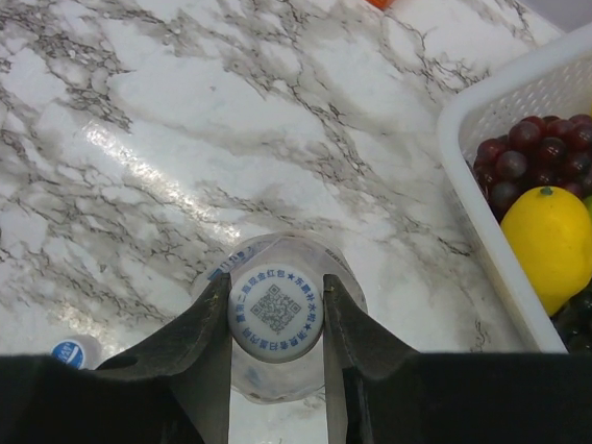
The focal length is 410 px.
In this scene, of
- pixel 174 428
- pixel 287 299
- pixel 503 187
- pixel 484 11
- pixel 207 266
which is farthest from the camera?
pixel 484 11

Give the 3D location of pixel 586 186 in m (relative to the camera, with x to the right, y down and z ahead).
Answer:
(0.211, -0.026, 0.293)

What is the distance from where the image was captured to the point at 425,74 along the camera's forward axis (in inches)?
14.67

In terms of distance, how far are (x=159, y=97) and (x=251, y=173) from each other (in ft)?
0.349

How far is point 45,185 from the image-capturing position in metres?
0.344

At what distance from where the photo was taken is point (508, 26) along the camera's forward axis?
0.384m

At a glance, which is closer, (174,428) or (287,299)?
(174,428)

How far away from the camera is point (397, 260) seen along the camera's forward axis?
0.343m

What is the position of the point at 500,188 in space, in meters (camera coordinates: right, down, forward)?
(0.144, -0.024, 0.286)

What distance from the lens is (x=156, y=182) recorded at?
34.8 centimetres

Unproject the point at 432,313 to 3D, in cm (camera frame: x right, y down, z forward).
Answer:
(11.3, 7.6, 33.7)

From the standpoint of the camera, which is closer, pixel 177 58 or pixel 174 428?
pixel 174 428

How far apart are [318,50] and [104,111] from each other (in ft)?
0.645

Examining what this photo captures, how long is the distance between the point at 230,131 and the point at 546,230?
25.1 centimetres

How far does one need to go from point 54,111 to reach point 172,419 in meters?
0.374

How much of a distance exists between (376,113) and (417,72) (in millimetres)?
56

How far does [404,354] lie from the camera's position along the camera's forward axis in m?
0.075

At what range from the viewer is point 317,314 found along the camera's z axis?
5.16 inches

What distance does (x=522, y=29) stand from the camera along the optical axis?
38.5cm

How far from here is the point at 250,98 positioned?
36.3 cm

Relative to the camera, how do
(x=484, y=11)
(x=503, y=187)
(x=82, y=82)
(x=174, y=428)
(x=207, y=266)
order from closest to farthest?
(x=174, y=428), (x=503, y=187), (x=207, y=266), (x=82, y=82), (x=484, y=11)

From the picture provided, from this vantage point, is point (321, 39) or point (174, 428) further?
point (321, 39)

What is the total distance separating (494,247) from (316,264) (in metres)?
0.138
